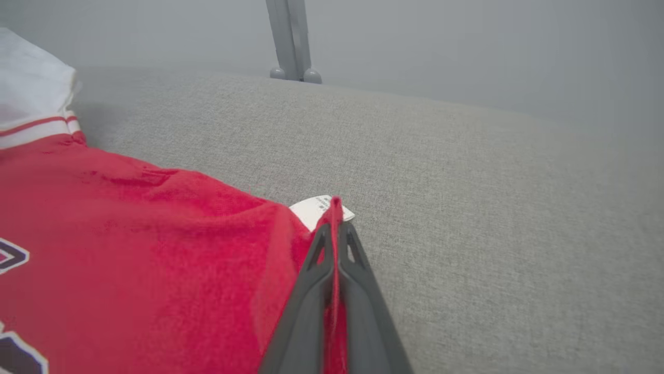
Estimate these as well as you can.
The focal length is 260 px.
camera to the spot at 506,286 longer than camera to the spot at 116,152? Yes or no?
no

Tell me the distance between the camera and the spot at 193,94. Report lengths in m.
0.275 m

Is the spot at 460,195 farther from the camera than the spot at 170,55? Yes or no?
no

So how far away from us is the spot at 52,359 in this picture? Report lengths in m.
0.106 m

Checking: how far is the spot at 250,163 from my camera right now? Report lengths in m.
0.194 m

